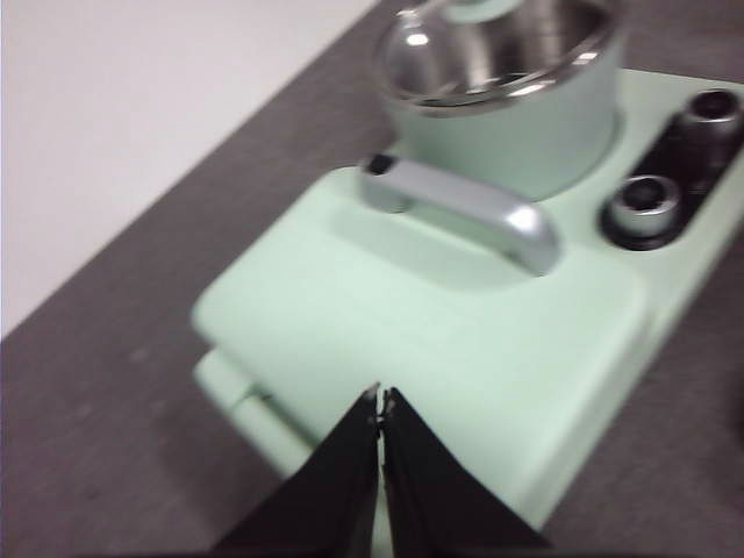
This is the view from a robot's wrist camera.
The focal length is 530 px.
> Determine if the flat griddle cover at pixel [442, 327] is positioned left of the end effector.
Nope.
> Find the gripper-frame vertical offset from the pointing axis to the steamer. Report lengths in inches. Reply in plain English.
You need 2.2 inches up.
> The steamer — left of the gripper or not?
Nope.
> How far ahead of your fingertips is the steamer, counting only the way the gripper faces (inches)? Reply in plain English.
The steamer is 8.4 inches ahead.
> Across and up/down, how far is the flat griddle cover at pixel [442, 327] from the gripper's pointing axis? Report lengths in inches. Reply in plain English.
The gripper should go 1.3 inches right and 2.2 inches down.
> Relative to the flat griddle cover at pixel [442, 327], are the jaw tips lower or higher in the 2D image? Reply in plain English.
In the 2D image, the jaw tips appear lower than the flat griddle cover at pixel [442, 327].
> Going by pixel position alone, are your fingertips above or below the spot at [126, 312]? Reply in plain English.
The fingertips appear below the spot at [126, 312] in the photo.
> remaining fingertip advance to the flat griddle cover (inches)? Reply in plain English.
6.2 inches along the approach axis.
